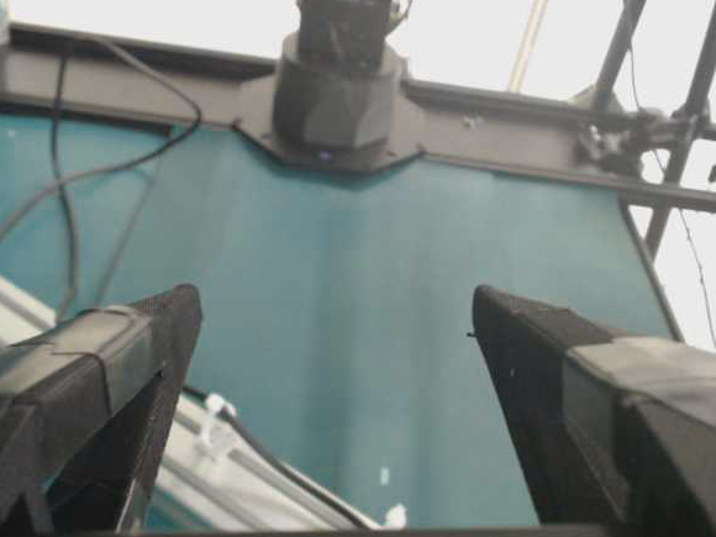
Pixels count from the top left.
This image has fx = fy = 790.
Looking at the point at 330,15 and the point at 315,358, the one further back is the point at 330,15.
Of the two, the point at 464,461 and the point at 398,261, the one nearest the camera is the point at 464,461.
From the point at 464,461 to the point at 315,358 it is 13 cm.
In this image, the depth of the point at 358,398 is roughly 56 cm.
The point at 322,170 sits 73 cm from the camera.
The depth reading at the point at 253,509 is 44 cm.
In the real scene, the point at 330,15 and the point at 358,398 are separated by 34 cm, point to point.
